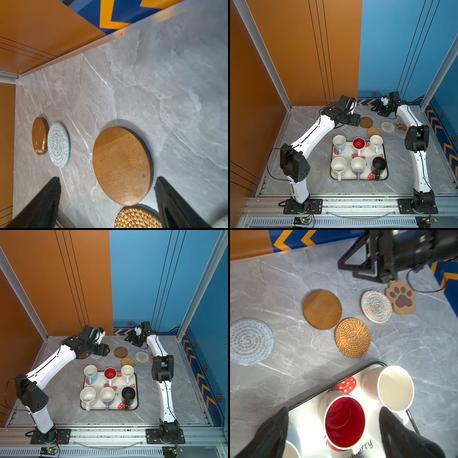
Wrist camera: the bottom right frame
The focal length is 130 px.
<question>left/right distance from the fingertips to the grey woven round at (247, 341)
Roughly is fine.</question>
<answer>198 mm left</answer>
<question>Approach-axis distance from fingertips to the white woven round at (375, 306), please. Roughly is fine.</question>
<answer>~343 mm</answer>
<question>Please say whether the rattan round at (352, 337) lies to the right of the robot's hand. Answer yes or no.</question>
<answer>yes</answer>
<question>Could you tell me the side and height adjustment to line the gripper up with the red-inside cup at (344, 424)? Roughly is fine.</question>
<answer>24 mm right, 209 mm down</answer>
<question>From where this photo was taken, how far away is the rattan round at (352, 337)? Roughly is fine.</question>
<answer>~363 mm</answer>
